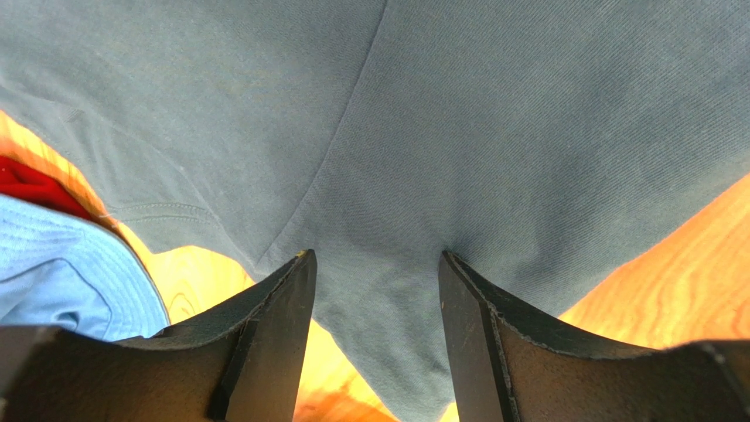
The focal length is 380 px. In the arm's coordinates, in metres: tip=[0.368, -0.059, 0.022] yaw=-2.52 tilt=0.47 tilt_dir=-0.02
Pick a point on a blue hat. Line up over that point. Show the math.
Blue hat: pixel (77, 285)
Where the gripper would land: (388, 246)
Gap right in the picture ~ -0.225 m
Gap up in the picture ~ -0.091 m
Picture right, in the arm's axes = (cos(yaw), sin(yaw)) = (cos(-2.52), sin(-2.52)) = (-0.813, -0.582)
Picture up, in the arm's axes = (-sin(yaw), cos(yaw)) = (0.582, -0.813)
Move = gap right * picture right + gap up * picture up = -0.225 * (-0.813, -0.582) + (-0.091) * (0.582, -0.813) = (0.130, 0.205) m
New position = tip + move = (0.368, -0.059) + (0.130, 0.205) = (0.498, 0.146) m
Length of the move = sqrt(0.130**2 + 0.205**2) = 0.243 m
Lined up before moving (within 0.02 m)? 0.243 >= 0.02, so no
